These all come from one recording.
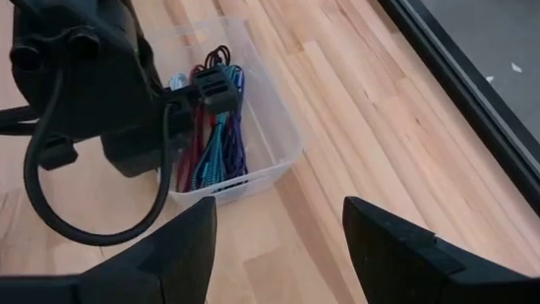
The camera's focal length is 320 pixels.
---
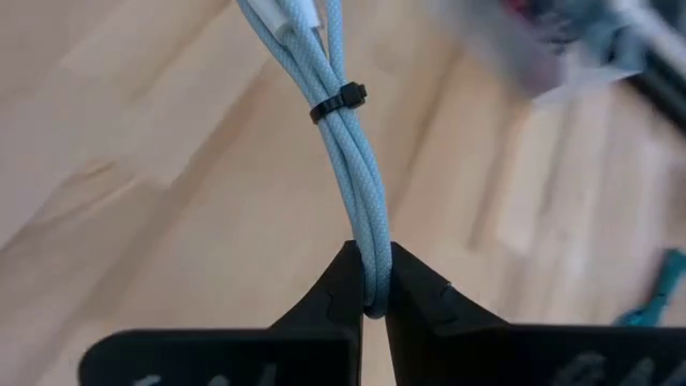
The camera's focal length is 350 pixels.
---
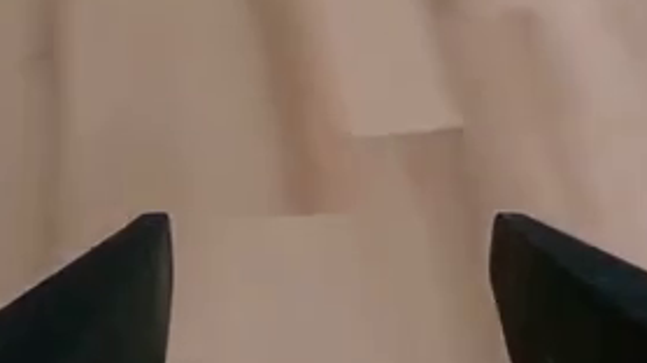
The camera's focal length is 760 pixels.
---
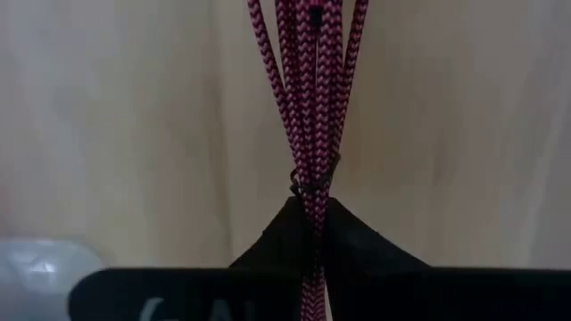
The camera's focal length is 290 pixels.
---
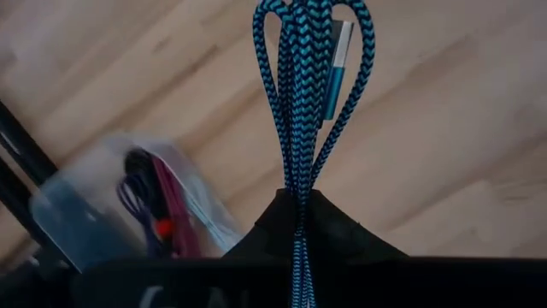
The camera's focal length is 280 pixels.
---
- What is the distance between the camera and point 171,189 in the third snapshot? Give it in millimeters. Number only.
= 240
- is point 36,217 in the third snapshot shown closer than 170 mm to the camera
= No.
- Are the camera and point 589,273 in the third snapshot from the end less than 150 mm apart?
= Yes.
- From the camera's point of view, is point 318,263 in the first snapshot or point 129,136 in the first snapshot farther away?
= point 318,263 in the first snapshot
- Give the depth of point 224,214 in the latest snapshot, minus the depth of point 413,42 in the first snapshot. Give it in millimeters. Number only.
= -143
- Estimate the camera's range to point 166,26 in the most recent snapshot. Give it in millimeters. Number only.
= 295
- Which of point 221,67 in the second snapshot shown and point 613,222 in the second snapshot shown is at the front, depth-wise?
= point 221,67 in the second snapshot shown
